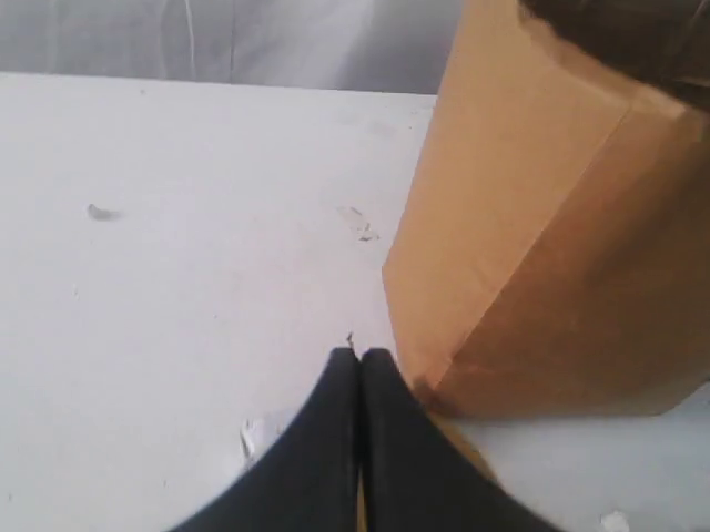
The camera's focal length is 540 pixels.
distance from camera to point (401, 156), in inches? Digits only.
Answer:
24.1
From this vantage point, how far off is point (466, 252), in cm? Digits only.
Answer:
32.4
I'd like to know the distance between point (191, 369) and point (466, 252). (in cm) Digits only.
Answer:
20.6
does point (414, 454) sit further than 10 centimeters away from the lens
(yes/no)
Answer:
No
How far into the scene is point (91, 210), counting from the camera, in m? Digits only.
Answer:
0.464
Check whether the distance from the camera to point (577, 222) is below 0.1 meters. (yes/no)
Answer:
No
